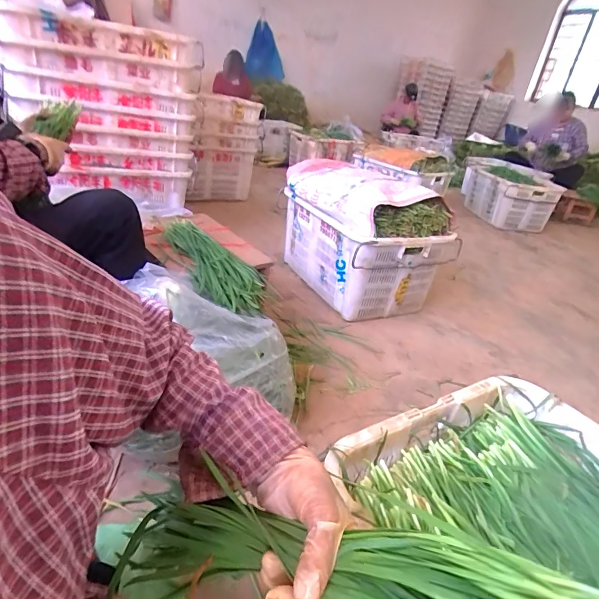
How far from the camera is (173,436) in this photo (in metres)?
0.80

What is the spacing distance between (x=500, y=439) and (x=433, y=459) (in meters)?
0.14

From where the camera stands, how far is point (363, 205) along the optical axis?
1390mm

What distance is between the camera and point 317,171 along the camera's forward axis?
1761 millimetres

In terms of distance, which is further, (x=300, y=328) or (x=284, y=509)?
(x=300, y=328)

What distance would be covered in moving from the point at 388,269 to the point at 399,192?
27.4 centimetres

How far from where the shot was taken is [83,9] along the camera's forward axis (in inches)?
59.37

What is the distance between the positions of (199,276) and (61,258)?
0.92 meters

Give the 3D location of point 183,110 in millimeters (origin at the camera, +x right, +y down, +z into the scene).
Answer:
(-531, -866, 1853)

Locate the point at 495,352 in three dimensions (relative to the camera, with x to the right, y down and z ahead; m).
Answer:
(0.754, 0.203, 1.550)

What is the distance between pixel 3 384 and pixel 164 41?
1.89 m

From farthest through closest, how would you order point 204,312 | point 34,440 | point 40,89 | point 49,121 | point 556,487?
1. point 40,89
2. point 49,121
3. point 204,312
4. point 556,487
5. point 34,440

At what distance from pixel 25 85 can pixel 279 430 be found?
1739 millimetres

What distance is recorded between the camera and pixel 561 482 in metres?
0.56

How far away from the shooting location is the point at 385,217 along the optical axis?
1.45 m

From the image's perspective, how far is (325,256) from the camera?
5.406 feet

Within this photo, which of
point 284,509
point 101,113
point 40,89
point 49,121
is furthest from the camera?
point 101,113

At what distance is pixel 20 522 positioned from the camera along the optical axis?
0.689ft

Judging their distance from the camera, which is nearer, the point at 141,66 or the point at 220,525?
the point at 220,525

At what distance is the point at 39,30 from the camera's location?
143.6cm

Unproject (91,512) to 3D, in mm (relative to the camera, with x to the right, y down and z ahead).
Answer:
(-128, 131, 248)

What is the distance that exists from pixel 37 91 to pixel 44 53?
133mm
